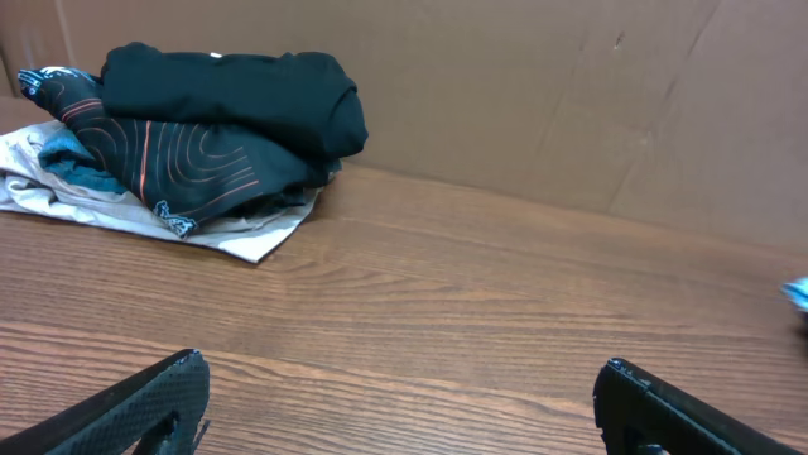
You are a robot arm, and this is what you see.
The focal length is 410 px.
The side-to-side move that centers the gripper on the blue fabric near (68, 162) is 28.9cm left.
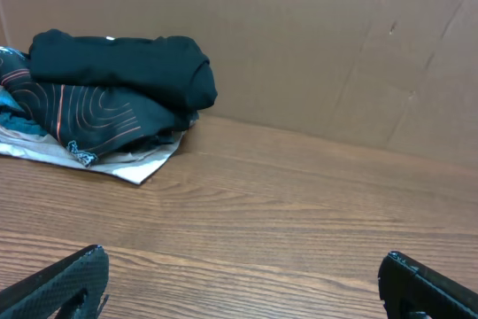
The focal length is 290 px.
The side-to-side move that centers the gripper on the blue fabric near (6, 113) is 29.2cm left.
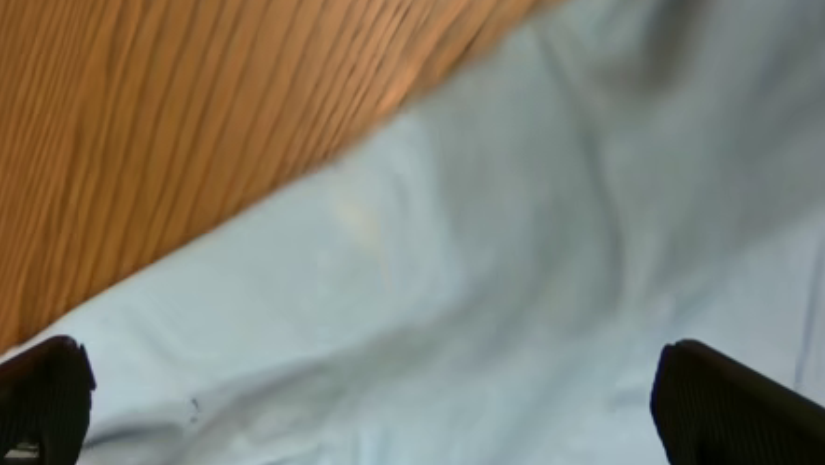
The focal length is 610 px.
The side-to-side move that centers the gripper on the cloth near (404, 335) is 1.3cm right.
